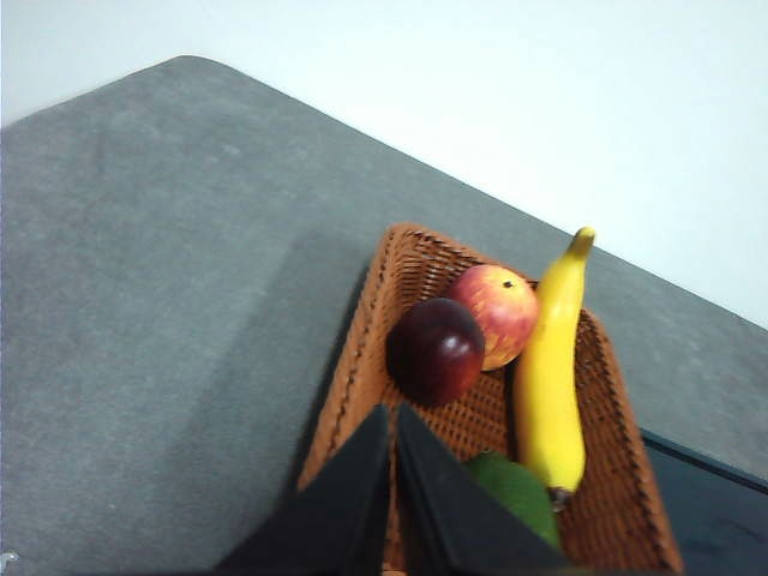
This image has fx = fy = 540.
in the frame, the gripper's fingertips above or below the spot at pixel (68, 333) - Below
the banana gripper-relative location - 9.5 cm to the right, 12.9 cm down, 18.4 cm forward
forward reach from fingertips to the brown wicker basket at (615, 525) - 13.5 cm
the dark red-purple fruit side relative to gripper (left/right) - Right
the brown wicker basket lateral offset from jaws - 12.2 cm to the right
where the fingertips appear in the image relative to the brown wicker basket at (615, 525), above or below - Above
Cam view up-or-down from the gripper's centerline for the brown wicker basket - Down
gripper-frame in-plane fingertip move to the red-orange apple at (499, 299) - 7.2 cm to the right, 6.6 cm down
